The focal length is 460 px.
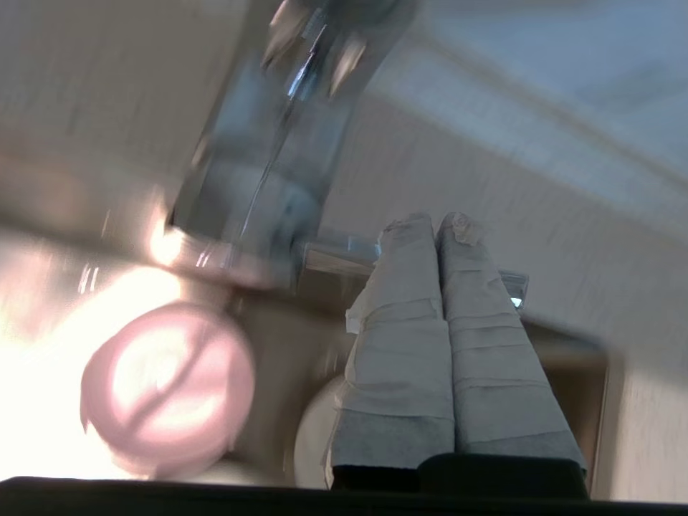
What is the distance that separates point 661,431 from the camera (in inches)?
11.19

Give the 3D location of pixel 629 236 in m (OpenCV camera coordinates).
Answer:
(0.193, -0.015, 0.293)

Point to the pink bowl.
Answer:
(168,388)

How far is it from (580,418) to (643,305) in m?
0.090

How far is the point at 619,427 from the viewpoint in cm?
27.9

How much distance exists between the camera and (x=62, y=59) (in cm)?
19.3

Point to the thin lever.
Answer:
(336,254)

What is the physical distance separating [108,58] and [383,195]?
13.4 cm

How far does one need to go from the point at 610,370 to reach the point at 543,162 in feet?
0.482

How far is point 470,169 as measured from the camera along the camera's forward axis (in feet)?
0.844

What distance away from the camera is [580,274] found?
0.900 ft

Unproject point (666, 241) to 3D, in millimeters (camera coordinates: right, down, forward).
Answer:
(227, -12, 303)

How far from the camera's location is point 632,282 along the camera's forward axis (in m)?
0.288

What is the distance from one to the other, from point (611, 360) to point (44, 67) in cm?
34.4

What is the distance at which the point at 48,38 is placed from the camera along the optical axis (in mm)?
192

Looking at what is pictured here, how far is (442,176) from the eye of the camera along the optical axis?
0.251 metres
